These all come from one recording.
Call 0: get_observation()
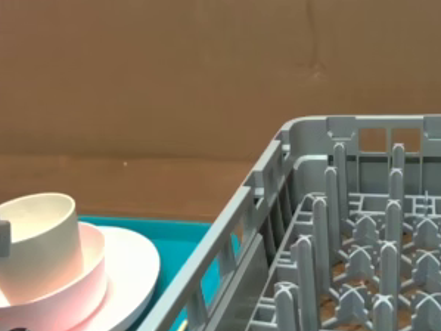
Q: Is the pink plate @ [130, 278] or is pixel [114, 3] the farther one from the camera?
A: pixel [114, 3]
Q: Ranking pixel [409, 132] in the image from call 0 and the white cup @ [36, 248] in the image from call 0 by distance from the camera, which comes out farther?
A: pixel [409, 132] in the image from call 0
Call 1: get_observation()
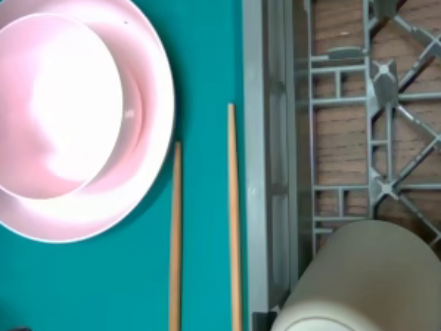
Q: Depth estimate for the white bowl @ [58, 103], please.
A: 36.4 centimeters
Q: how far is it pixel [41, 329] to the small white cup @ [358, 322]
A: 27.8 centimeters
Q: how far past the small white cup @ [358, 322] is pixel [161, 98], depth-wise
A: 14.0 centimeters
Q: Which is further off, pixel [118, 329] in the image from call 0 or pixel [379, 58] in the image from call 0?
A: pixel [379, 58] in the image from call 0
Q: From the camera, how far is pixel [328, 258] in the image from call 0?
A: 36.3 centimeters
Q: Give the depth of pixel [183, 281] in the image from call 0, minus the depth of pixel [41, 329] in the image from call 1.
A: -11.1 centimeters
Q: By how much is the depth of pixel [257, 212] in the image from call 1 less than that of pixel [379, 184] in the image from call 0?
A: 25.4 centimeters
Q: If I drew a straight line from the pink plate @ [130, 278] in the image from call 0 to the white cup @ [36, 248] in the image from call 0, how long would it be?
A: 8.5 centimeters
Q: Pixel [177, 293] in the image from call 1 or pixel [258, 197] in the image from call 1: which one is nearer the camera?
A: pixel [258, 197] in the image from call 1
